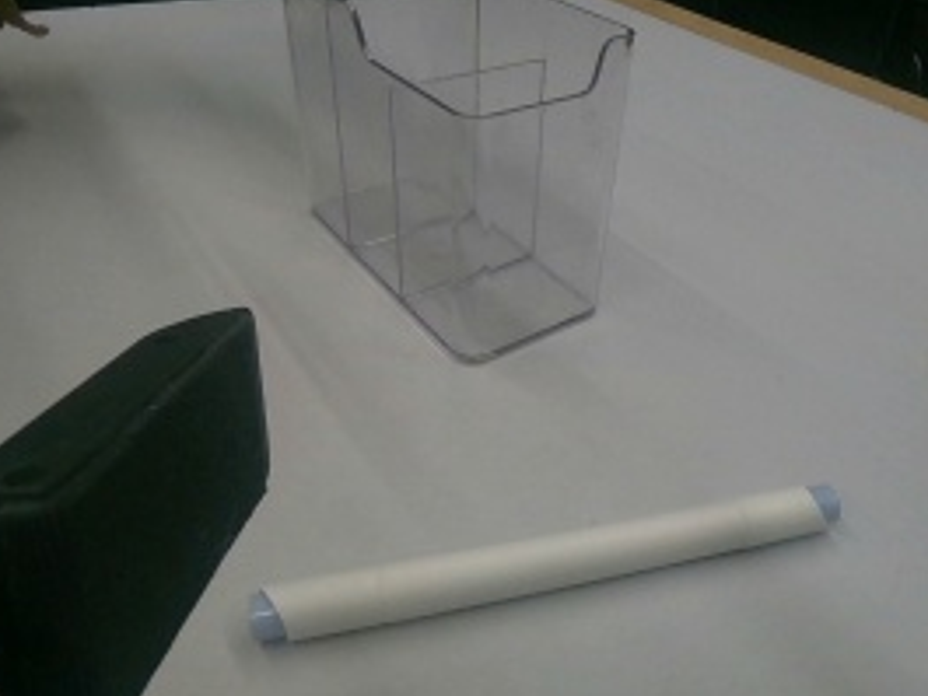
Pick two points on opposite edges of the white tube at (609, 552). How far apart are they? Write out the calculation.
Actual span ≈ 14.8 cm
Edge pixels: (249, 619), (838, 510)
Span in the image = √((838 - 249)² + (619 - 510)²) = 599 px
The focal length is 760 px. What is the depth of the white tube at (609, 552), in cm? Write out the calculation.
Distance = focal length × actual span / span in the image = 760 × 14.8 / 599 = 18.8 cm
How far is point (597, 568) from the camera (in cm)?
18.4
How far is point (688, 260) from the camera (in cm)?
31.3
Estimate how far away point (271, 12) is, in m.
0.567
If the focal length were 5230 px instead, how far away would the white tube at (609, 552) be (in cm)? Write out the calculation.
Distance = focal length × actual span / span in the image = 5230 × 14.8 / 599 = 129.2 cm
